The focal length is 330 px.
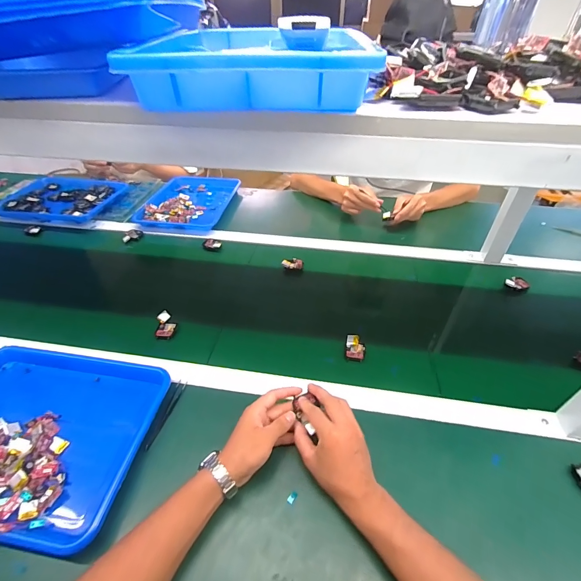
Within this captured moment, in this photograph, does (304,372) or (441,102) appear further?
(304,372)

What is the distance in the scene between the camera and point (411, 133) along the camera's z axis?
0.29 meters

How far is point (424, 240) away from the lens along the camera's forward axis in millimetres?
1172

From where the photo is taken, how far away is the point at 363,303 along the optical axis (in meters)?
1.39

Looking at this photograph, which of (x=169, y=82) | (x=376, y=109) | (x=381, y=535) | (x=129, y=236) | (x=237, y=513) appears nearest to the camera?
(x=169, y=82)

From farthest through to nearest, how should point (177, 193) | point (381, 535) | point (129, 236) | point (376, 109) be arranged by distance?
1. point (177, 193)
2. point (129, 236)
3. point (381, 535)
4. point (376, 109)

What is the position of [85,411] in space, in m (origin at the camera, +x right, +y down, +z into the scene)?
(-0.320, 0.189, 0.509)

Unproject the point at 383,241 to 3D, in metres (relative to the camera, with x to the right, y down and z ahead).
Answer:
(0.258, -0.135, 0.899)

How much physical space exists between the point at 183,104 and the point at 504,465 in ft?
1.89

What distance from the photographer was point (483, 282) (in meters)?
0.83

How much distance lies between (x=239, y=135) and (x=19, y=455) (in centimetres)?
51.3

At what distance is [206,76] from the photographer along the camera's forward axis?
0.26 meters

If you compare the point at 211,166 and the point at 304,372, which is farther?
the point at 304,372

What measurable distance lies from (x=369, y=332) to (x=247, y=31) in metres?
1.21

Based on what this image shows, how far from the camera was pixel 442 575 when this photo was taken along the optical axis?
1.061 ft

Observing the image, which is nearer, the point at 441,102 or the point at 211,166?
the point at 441,102

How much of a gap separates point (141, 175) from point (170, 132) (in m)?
1.03

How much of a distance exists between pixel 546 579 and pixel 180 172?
4.452 ft

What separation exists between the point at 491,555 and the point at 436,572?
0.12 meters

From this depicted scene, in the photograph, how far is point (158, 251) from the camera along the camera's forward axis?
33.88 inches

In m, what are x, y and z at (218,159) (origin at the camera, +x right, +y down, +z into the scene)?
(-0.071, -0.128, 0.317)

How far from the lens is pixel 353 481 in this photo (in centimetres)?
38.7

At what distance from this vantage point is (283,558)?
0.38 meters
